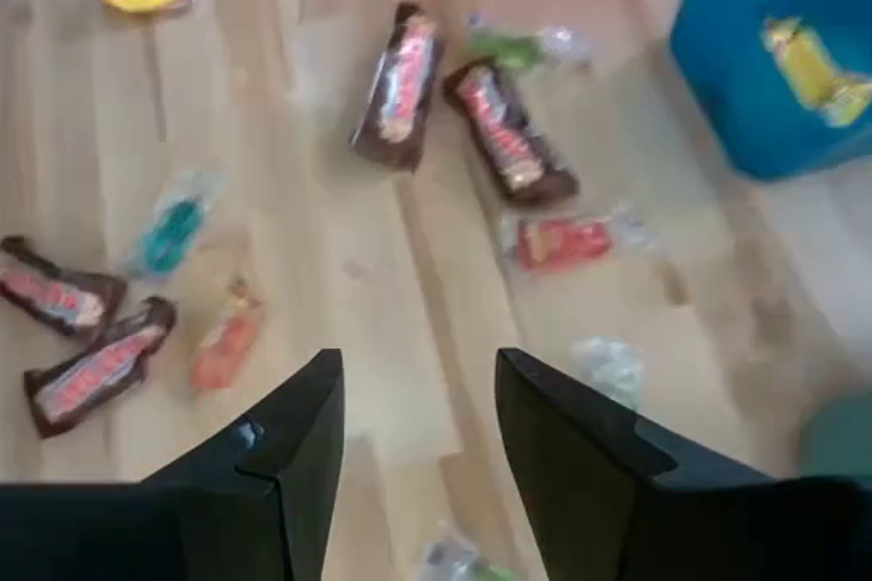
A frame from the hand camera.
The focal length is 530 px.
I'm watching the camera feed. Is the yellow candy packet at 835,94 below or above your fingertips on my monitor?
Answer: In the camera image, the yellow candy packet at 835,94 is above the fingertips.
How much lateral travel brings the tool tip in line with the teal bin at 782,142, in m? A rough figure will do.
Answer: For the teal bin at 782,142: 0.17 metres right.
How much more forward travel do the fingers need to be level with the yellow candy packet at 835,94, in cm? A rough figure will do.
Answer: 18 centimetres.
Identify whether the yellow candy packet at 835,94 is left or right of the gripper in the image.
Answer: Right, no doubt.
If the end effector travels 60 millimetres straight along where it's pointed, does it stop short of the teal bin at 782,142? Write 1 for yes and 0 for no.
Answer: 1
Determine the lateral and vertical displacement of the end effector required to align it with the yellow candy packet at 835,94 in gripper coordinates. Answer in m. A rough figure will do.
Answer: Go 0.22 metres right and 0.05 metres up.
